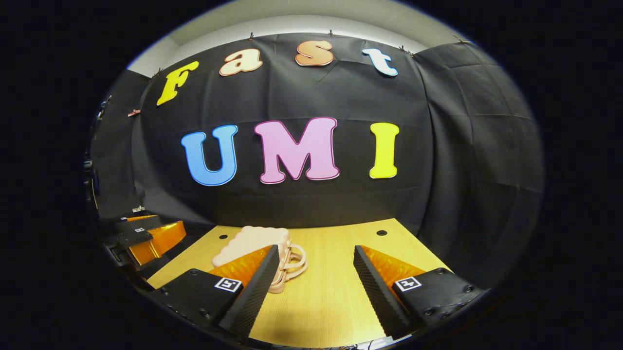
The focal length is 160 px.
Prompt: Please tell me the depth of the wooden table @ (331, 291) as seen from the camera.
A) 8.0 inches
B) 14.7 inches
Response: B)

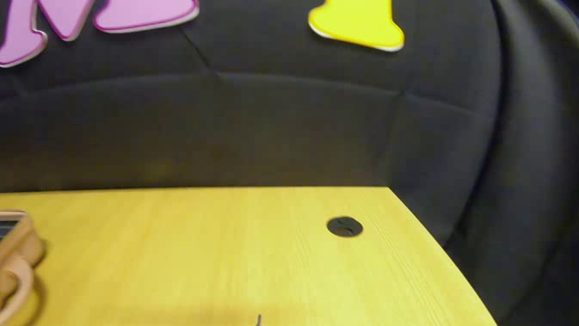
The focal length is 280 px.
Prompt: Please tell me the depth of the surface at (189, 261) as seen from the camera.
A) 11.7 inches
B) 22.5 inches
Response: A)

